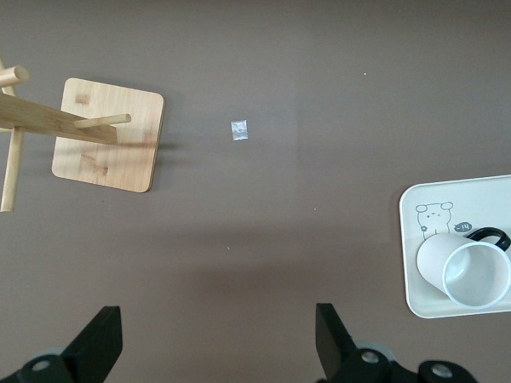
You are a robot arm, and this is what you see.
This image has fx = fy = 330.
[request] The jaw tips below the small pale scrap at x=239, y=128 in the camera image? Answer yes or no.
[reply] yes
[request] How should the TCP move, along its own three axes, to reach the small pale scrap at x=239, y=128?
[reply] 0.7 cm to the right; 12.4 cm up; 37.1 cm forward
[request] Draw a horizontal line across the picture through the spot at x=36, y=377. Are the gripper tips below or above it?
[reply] above
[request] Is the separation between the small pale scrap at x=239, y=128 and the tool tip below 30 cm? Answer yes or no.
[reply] no
